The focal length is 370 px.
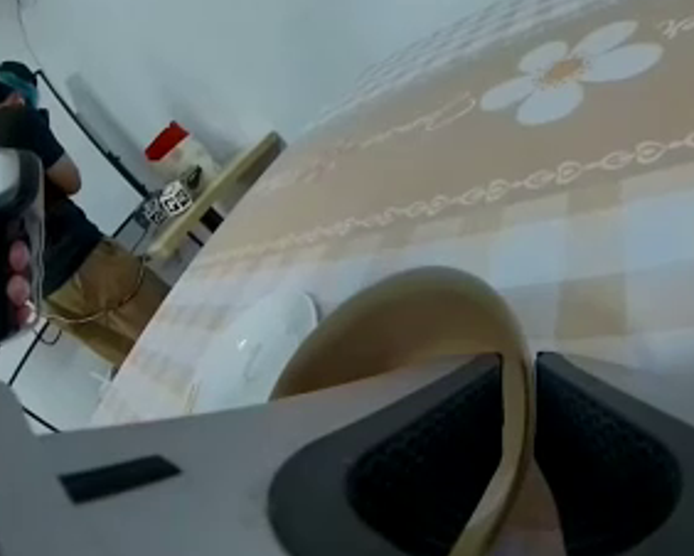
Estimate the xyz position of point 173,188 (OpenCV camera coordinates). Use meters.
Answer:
(-0.644, -0.292, 1.399)

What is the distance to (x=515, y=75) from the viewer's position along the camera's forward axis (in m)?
0.32

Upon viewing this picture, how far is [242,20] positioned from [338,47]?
1.226 feet

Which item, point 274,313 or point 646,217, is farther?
point 274,313

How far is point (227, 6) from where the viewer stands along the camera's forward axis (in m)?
1.08

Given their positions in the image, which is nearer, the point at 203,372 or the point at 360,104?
the point at 203,372

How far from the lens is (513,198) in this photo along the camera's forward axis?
21.1 centimetres

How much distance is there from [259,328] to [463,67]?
1.316 feet

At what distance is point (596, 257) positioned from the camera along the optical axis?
14.6 cm

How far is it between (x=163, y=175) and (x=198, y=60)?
0.47 metres

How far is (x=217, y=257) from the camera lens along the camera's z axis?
0.59 meters

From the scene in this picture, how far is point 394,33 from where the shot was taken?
86.3cm

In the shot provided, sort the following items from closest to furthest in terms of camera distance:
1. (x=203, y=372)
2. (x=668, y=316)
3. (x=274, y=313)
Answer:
(x=668, y=316)
(x=274, y=313)
(x=203, y=372)

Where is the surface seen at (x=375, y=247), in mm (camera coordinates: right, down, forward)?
(21, -23, 292)

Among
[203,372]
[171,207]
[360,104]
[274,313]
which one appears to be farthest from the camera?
[171,207]

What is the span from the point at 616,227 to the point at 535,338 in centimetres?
6.8

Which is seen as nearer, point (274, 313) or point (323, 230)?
point (274, 313)

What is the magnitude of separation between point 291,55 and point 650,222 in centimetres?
123.9

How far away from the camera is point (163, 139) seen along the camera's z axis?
4.956ft

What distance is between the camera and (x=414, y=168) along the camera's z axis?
0.33 m

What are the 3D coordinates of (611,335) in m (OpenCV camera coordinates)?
(0.100, 0.029, 0.124)

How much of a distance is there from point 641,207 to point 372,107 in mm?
518

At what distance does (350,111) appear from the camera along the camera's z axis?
2.146ft
